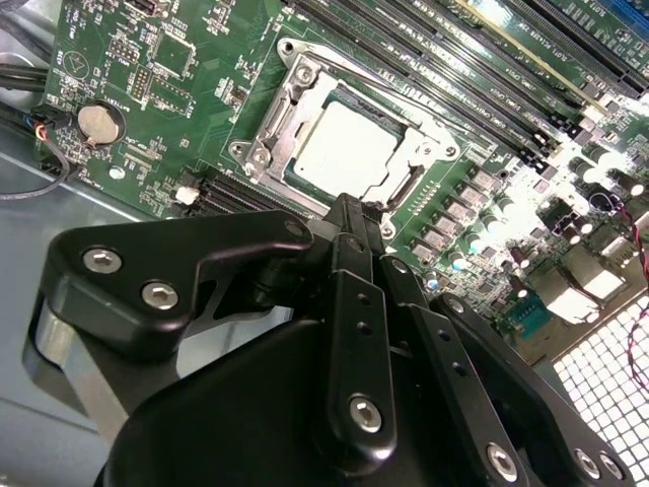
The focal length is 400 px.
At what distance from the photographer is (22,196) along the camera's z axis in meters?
0.188

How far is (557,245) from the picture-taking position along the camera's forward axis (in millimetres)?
230

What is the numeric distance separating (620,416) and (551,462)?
0.146 metres

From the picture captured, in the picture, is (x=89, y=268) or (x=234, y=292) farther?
(x=234, y=292)

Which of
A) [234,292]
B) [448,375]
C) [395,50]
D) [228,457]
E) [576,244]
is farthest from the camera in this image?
[576,244]

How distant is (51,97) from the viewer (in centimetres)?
19.9

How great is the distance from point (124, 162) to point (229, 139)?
0.061 m

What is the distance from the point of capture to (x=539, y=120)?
0.623 feet

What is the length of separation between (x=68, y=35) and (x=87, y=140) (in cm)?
4.8

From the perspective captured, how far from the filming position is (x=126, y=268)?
0.238ft

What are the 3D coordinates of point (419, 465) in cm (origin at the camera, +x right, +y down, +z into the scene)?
(1.6, 3.8, 6.7)

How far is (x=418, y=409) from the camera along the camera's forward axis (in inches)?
3.09

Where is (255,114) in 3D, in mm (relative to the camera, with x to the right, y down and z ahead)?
(-34, -63, 199)

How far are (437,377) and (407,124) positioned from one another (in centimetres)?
14.1

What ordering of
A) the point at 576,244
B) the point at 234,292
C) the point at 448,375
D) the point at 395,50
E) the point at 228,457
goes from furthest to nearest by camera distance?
1. the point at 576,244
2. the point at 395,50
3. the point at 234,292
4. the point at 448,375
5. the point at 228,457

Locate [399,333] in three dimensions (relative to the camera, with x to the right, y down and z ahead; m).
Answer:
(0.019, 0.023, 0.101)

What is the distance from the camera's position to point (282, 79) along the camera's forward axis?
189 millimetres

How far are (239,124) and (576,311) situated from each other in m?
0.206

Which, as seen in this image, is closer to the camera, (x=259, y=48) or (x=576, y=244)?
(x=259, y=48)

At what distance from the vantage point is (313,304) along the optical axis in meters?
0.104

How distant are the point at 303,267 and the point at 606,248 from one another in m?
0.188

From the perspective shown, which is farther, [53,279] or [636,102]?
[636,102]

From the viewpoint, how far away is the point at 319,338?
3.31 inches
